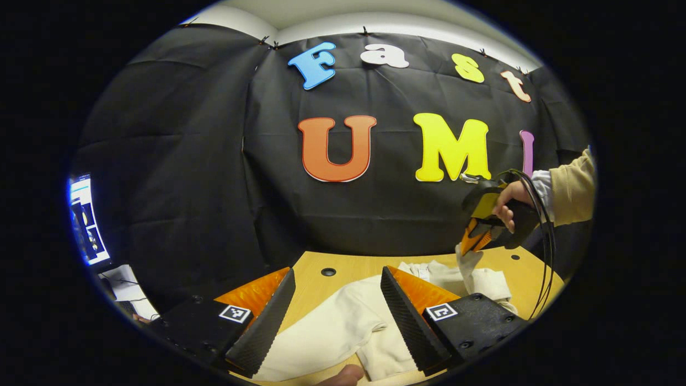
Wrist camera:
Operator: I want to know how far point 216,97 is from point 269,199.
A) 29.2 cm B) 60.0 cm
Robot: B
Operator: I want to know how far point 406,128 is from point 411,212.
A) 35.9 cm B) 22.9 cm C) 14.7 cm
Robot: A
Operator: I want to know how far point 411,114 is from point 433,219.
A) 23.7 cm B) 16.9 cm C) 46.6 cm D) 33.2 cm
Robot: C
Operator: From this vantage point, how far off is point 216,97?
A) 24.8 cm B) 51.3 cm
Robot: B
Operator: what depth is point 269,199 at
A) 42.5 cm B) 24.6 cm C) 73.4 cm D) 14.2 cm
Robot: C
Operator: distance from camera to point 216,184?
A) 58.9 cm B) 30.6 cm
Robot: A
